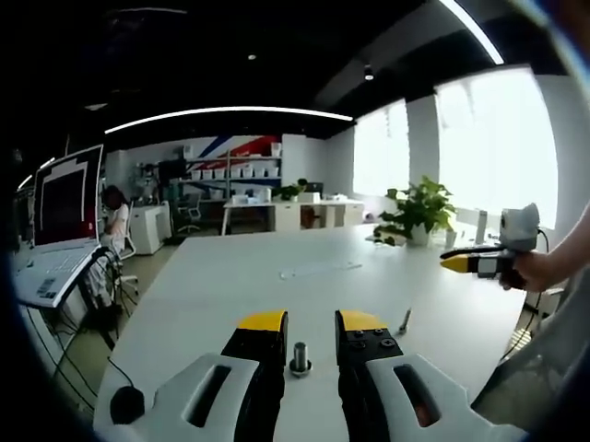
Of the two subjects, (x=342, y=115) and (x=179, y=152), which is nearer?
(x=342, y=115)

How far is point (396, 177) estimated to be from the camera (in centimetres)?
305.6

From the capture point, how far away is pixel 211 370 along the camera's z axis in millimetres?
50

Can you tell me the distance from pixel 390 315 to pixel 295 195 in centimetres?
306.2

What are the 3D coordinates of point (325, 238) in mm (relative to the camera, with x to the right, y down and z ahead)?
(96, 69, 1023)

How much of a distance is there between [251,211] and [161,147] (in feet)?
10.958

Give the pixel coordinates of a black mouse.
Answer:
[127, 403]

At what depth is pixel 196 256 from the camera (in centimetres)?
70.5

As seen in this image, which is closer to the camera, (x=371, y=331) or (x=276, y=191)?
(x=371, y=331)

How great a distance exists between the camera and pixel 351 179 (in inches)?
172.82

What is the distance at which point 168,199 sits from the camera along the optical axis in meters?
2.926

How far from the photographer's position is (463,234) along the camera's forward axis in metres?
1.042

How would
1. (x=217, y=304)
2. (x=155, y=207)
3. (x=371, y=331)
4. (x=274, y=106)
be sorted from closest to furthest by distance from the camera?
(x=371, y=331) < (x=217, y=304) < (x=155, y=207) < (x=274, y=106)

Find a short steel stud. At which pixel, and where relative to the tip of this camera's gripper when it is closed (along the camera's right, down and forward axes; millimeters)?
[300, 360], offset (-8, 143, 109)

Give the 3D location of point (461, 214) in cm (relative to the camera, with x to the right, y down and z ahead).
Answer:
(194.0, -14.7, 190.4)

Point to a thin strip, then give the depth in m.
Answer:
[318, 270], 0.637 m

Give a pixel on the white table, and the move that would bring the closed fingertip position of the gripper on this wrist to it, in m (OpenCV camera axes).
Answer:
(240, 277), offset (-0.206, 0.110, 0.441)

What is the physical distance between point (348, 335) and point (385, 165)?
3.703 m

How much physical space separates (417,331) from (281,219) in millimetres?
2716

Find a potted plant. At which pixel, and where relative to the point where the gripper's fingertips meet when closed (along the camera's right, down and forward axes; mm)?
(417,208), offset (523, -132, 699)

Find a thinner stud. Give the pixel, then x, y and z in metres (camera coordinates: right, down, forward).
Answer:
[405, 323], at (0.190, 0.191, 0.313)

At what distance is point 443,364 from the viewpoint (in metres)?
0.210

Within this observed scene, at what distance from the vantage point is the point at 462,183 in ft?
6.103
